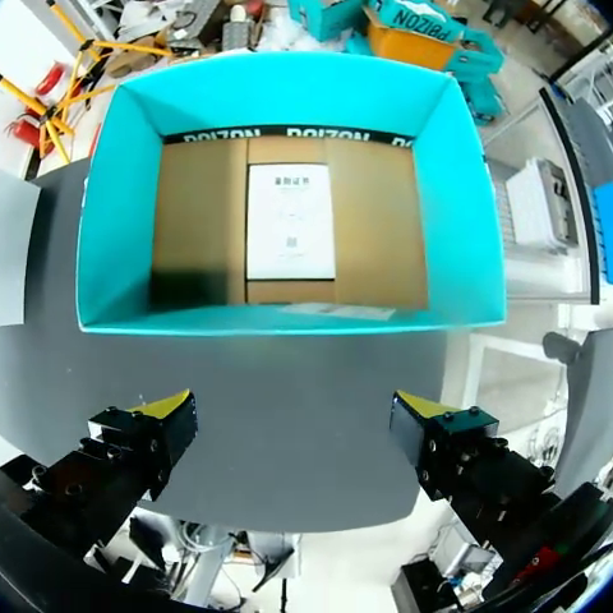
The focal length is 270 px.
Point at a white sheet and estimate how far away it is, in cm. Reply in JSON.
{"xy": [291, 221], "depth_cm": 34.8}
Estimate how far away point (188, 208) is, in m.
0.344
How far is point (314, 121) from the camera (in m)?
0.308
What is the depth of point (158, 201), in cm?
34.2
